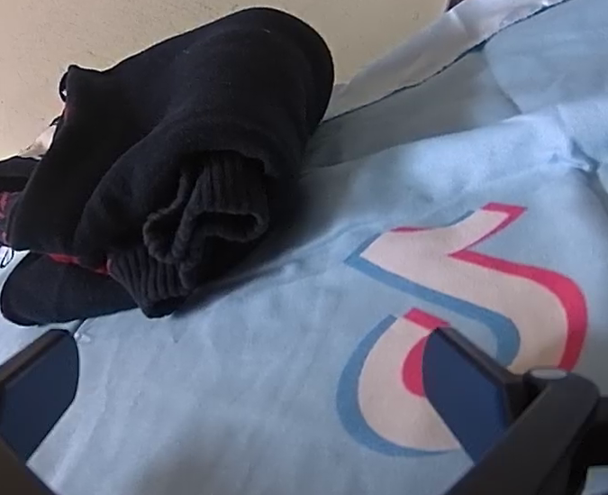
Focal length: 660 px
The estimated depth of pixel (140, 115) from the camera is 33.0 centimeters.
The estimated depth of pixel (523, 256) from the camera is 19.7 centimeters.
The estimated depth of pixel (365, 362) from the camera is 19.7 centimeters.
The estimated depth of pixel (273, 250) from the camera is 27.8 centimeters.
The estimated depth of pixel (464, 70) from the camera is 35.1 centimeters.
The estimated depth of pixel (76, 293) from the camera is 31.6 centimeters.
